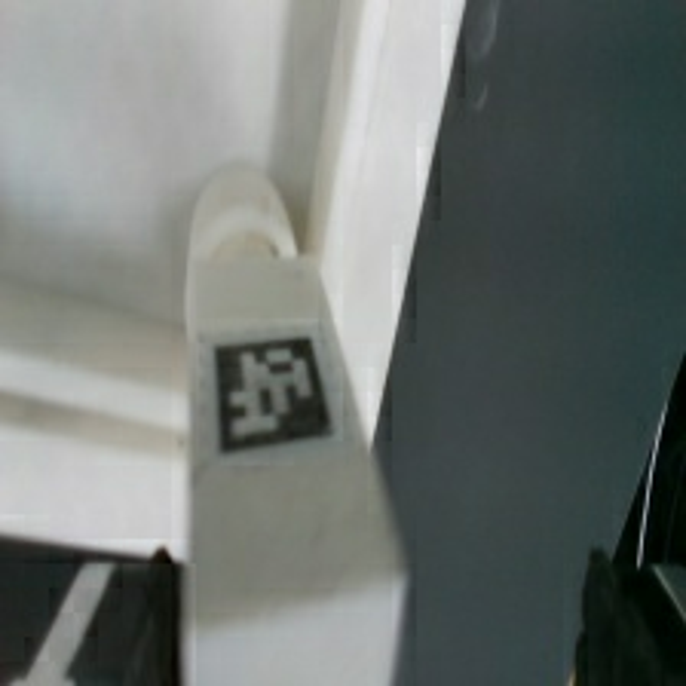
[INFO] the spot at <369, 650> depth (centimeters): 8
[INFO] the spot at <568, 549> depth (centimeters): 24
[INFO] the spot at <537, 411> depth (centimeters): 21
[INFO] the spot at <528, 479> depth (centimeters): 22
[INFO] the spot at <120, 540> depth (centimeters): 15
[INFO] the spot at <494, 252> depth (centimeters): 19
